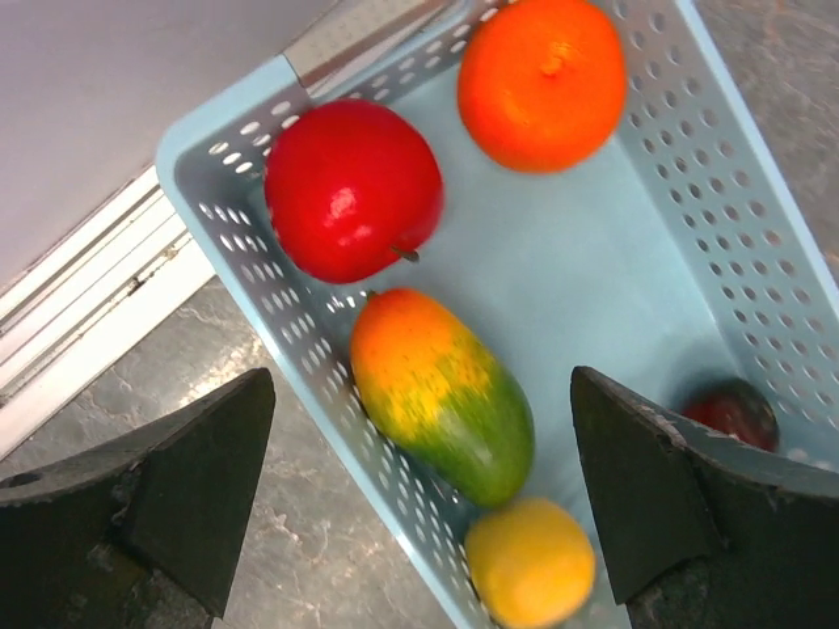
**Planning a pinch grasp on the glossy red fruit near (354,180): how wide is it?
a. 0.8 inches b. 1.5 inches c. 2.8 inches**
c

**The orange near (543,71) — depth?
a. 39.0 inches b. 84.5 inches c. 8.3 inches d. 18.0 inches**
c

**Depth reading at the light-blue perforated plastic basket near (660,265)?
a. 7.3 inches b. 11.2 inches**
b

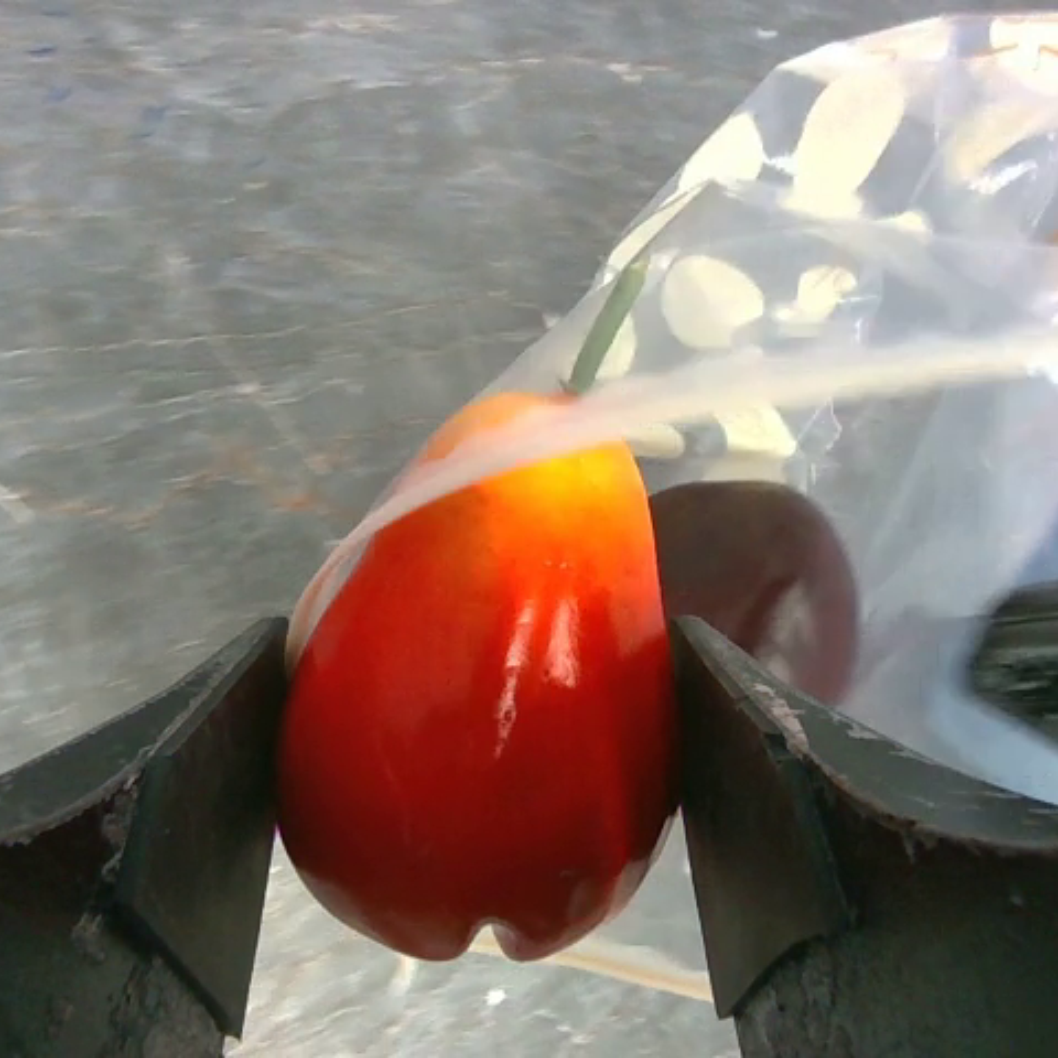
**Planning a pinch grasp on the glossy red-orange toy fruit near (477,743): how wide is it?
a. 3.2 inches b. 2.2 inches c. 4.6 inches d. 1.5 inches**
b

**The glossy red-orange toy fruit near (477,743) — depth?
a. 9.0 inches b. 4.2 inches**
b

